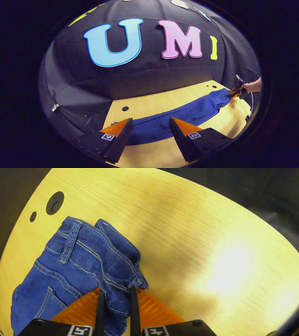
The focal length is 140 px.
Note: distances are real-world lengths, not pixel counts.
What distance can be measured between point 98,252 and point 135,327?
0.356 feet

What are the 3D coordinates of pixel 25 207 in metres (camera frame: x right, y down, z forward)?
(-0.326, -0.128, 0.247)

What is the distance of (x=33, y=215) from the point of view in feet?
0.775

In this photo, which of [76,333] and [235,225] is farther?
[235,225]

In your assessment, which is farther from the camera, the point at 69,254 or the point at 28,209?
the point at 28,209

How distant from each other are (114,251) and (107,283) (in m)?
0.041

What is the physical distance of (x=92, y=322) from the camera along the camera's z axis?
80 mm

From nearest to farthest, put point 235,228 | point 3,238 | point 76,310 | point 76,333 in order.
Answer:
point 76,333 → point 76,310 → point 235,228 → point 3,238

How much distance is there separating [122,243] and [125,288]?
60 mm

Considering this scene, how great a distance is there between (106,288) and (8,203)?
346 millimetres

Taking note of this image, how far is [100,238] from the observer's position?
0.160 metres

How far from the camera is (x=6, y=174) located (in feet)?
0.438

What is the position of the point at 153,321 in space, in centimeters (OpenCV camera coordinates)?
(0.6, 5.6, 9.0)

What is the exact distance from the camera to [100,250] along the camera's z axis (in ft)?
0.515

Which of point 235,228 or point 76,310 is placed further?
point 235,228

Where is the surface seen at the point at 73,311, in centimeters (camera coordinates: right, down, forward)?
(-5.4, 5.5, 8.9)

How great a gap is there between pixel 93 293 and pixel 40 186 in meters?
0.349

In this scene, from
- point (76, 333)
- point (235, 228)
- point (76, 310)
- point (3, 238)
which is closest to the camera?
point (76, 333)

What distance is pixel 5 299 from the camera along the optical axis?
244mm

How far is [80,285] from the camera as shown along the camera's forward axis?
153 millimetres

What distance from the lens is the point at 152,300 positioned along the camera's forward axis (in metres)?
0.120

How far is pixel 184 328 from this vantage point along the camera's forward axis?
2.86 inches
